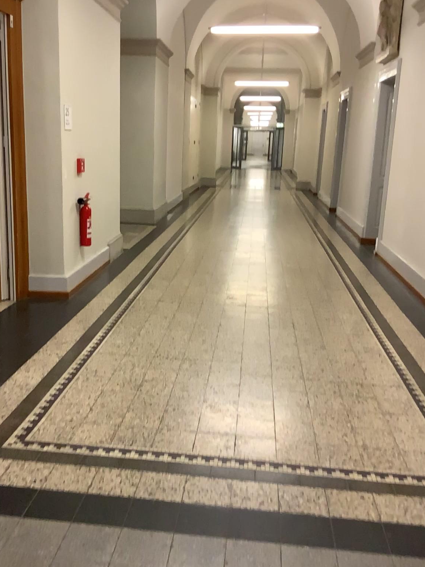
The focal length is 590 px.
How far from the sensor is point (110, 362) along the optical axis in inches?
154

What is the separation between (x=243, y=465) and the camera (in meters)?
2.77

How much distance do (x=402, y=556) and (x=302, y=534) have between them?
0.36 m

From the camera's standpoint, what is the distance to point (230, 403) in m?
3.39

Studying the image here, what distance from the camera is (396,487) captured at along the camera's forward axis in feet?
8.70

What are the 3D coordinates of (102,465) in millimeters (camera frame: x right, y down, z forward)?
(-503, 828, 2709)

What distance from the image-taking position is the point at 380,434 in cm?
313

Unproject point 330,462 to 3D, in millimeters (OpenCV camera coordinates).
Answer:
(553, 842, 2837)

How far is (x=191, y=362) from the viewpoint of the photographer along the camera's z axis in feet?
13.0

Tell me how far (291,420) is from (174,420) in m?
0.63

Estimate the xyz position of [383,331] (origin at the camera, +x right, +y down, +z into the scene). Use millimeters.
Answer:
(1349, 381, 4751)

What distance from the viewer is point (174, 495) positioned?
8.22ft

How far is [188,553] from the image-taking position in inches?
85.3

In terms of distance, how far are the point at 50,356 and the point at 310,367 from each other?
68.8 inches

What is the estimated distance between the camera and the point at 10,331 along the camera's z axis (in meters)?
4.38
